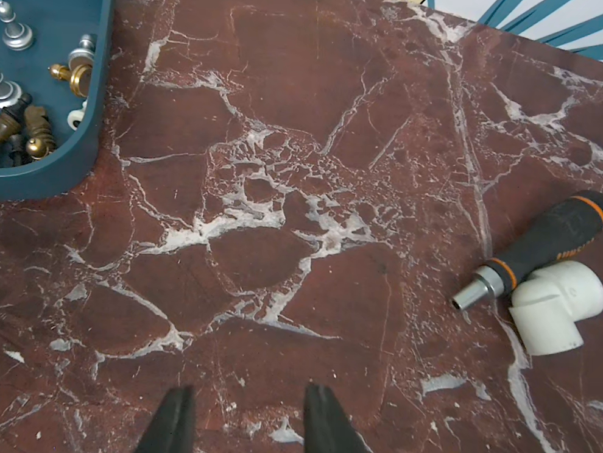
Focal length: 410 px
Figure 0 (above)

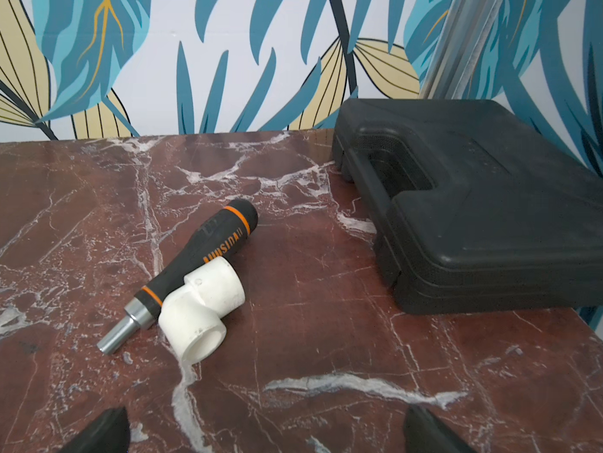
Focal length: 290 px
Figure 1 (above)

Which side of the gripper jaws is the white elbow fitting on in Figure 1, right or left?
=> Left
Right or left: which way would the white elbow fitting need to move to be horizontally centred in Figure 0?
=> Left
